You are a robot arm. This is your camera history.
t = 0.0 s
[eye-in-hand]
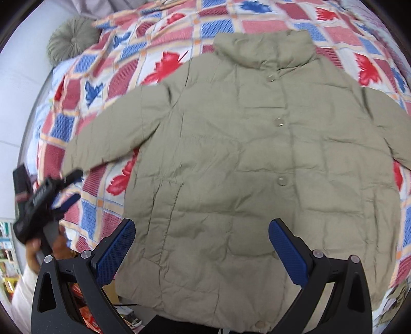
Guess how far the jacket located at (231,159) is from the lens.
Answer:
9.3 inches, roughly.
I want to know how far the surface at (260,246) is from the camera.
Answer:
Roughly 7.4 inches.
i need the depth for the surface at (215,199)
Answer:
It's 8.7 inches away.
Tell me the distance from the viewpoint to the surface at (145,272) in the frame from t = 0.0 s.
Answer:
The surface at (145,272) in the frame from t = 0.0 s sits about 9.2 inches away.
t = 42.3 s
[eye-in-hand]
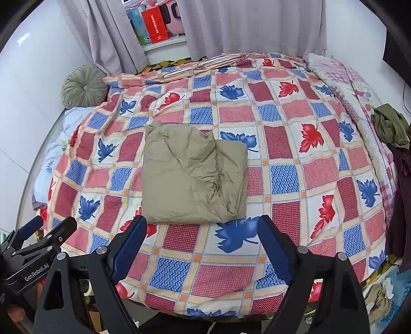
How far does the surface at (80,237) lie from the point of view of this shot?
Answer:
About 18.2 inches from the camera.
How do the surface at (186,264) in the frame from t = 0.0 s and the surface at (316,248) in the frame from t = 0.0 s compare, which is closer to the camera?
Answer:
The nearer one is the surface at (316,248) in the frame from t = 0.0 s.
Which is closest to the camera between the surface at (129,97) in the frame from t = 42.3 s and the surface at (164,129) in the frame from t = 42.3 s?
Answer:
That would be the surface at (164,129) in the frame from t = 42.3 s.
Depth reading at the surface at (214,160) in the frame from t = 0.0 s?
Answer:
It's about 9.5 inches away.
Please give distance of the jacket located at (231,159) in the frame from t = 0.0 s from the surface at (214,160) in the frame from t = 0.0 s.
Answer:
About 1.0 inches.
